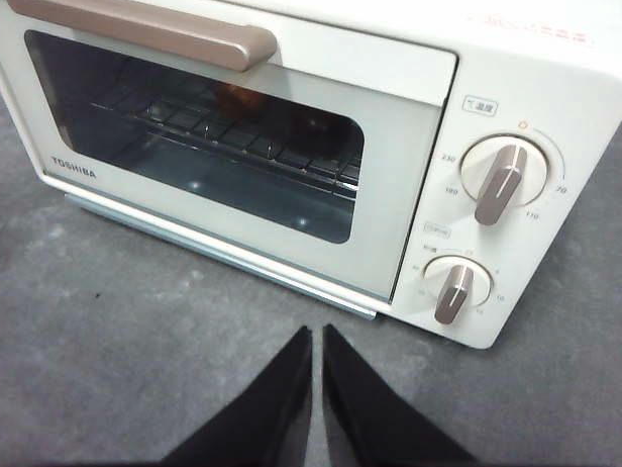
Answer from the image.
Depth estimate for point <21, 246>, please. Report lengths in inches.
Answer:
13.9 in.
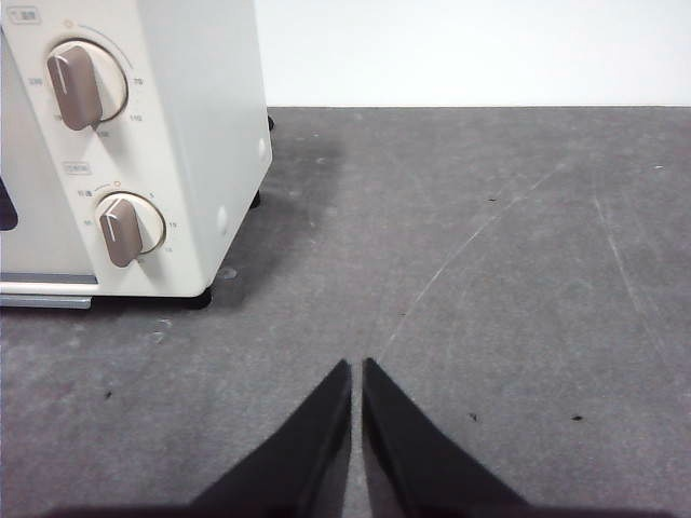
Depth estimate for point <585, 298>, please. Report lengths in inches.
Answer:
12.9 in.
